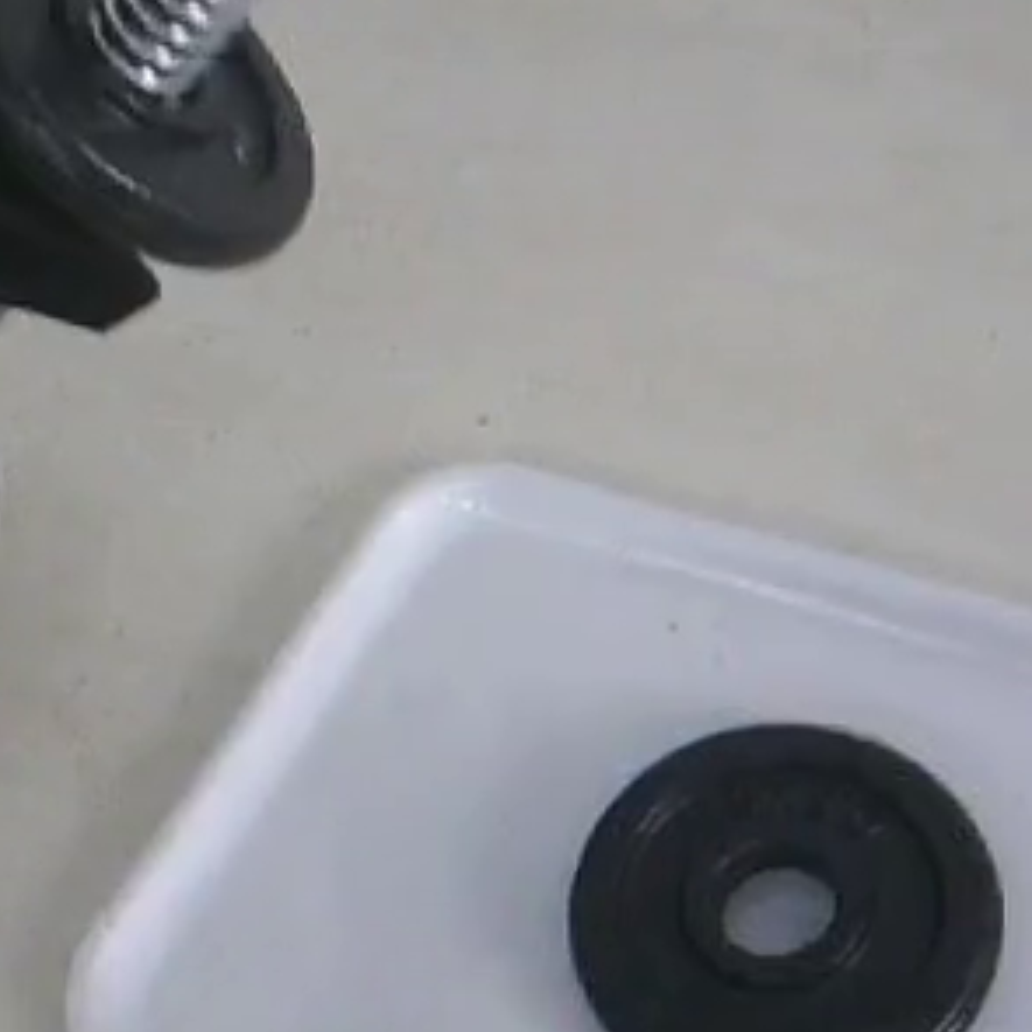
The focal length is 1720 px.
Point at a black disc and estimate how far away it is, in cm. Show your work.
Location: (816, 1023)
Edges: (585, 854), (989, 989)
Apparent size = sqrt((989 - 585)^2 + (989 - 854)^2) = 426 px
Real size: about 9.2 cm
Distance from the camera = focal length * real size / apparent size = 1720 * 9.2 / 426 = 37.1 cm
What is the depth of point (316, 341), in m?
0.525
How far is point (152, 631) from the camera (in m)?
0.484
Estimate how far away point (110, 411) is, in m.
0.534
